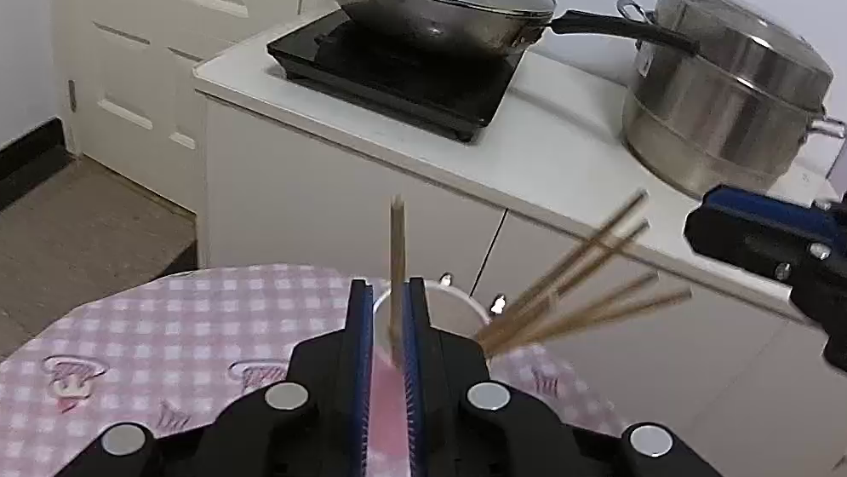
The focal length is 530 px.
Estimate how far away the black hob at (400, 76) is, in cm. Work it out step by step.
True span ≈ 28.7 cm
Opposite edges: (267, 44), (501, 101)
Apparent span = √((501 − 267)² + (101 − 44)²) = 241 px
Distance = focal length × true span / apparent span = 530 × 28.7 / 241 = 63.1 cm
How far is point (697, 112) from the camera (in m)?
0.56
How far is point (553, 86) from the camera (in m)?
0.81
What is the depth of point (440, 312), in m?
0.35
